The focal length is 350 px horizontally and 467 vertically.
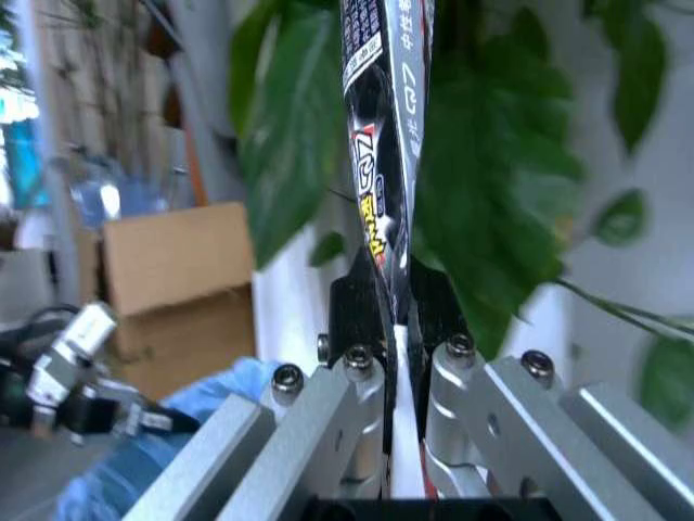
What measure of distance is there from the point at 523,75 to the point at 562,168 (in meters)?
0.090

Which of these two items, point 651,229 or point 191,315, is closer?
point 651,229

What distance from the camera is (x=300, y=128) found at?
348 mm

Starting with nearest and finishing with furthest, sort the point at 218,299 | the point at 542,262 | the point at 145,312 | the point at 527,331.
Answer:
1. the point at 542,262
2. the point at 527,331
3. the point at 145,312
4. the point at 218,299

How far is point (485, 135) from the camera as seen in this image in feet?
1.181

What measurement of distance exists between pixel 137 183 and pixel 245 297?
73.7cm

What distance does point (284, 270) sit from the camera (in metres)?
0.838

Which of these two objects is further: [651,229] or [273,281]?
[273,281]

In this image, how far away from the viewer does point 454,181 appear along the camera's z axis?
386 mm

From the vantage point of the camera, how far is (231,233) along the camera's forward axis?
36.32 inches

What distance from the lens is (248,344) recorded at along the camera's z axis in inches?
39.01

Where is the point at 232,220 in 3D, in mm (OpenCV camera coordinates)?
(-295, -84, 932)

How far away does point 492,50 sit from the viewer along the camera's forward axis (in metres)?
0.376

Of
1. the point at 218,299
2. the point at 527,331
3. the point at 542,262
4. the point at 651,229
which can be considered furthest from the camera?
the point at 218,299

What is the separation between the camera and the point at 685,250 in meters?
0.371

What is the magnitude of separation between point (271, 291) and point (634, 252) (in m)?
0.693

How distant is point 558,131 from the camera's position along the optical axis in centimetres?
32.8

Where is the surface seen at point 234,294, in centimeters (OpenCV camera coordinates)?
(-29.3, 6.4, 94.4)

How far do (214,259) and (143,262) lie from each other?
157mm

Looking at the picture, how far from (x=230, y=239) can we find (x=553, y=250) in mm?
782

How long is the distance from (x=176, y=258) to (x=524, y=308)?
76.5 cm

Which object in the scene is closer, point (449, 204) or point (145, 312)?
point (449, 204)

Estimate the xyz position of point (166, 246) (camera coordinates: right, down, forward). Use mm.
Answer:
(-422, -29, 830)
